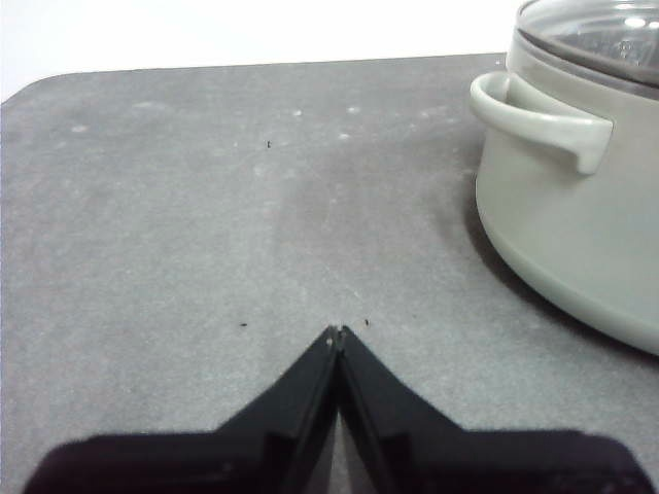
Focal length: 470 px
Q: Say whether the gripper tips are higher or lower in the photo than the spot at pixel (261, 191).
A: Lower.
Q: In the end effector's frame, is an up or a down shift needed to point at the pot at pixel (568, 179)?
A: Up.
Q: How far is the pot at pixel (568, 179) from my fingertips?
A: 145 mm.
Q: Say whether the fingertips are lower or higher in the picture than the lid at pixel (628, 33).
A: Lower.
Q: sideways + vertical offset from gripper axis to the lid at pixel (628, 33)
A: Right by 199 mm, then up by 97 mm.
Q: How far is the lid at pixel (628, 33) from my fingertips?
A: 323 mm.
